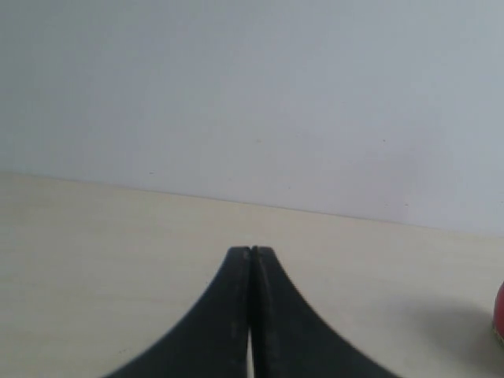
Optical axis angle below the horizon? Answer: 22°
